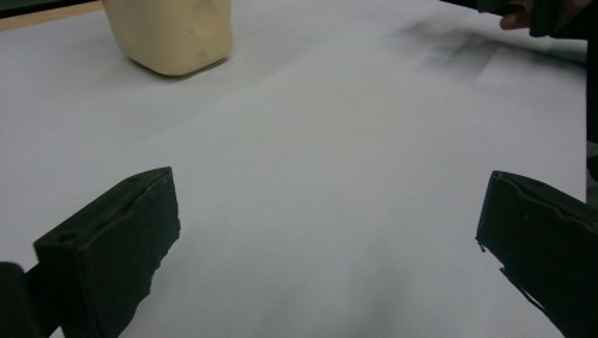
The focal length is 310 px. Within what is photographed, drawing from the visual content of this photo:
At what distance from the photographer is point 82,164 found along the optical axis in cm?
18.6

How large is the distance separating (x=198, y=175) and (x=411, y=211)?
0.429 ft

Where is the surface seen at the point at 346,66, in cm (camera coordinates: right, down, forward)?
(4.8, -10.4, 31.1)

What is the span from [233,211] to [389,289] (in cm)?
9.1

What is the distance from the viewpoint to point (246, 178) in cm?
19.0

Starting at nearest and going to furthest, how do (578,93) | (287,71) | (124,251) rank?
1. (124,251)
2. (287,71)
3. (578,93)

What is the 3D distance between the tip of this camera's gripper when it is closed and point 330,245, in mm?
63

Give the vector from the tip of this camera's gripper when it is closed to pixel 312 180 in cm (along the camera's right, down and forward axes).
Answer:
(-0.2, 0.5, 8.2)

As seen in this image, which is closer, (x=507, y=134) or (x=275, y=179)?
(x=275, y=179)

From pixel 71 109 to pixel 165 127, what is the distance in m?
0.074

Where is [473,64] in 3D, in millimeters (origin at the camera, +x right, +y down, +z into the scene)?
(198, -120, 346)

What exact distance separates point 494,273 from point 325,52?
0.855 ft

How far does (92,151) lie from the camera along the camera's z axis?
0.194 m

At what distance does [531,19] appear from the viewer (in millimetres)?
324

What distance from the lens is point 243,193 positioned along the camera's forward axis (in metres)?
0.181

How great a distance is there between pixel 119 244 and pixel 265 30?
352 mm

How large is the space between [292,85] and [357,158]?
10.4 cm

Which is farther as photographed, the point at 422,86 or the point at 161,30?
the point at 422,86

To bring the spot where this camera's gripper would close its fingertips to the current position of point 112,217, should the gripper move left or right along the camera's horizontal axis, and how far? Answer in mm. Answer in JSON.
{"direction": "left", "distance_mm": 48}

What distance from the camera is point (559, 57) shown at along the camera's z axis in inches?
15.05

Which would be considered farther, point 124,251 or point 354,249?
point 354,249

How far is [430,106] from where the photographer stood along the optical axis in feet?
0.893

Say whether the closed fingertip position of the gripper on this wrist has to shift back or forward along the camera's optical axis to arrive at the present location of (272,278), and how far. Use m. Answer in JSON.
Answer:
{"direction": "forward", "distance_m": 0.034}

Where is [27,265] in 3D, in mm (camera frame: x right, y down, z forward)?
(-118, 42, 132)

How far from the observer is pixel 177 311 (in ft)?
0.430

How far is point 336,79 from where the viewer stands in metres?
0.290

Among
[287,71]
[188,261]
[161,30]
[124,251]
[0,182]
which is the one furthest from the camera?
[287,71]
